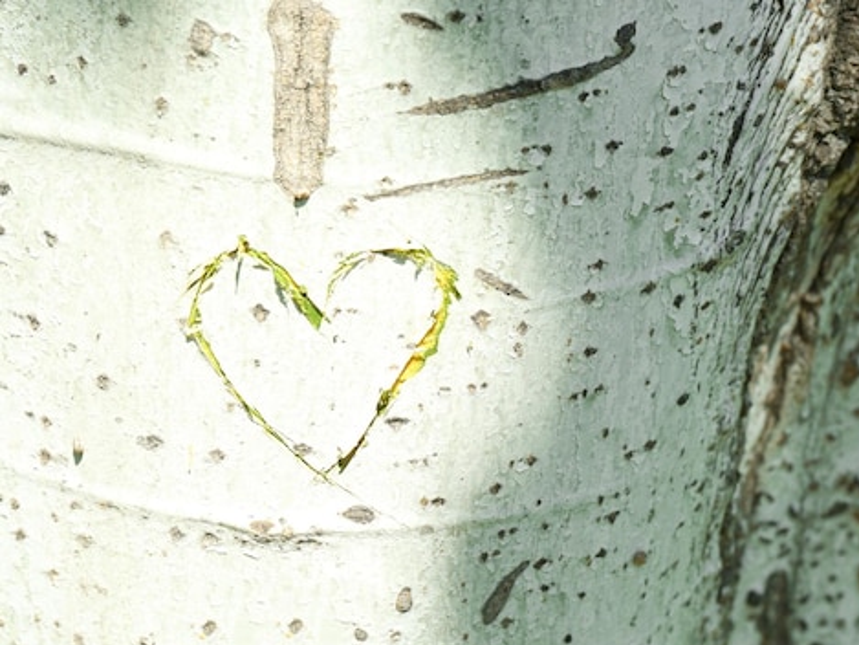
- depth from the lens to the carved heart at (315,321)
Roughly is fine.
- Around 77 cm.
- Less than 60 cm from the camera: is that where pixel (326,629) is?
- No.
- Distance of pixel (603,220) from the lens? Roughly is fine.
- Around 81 cm.
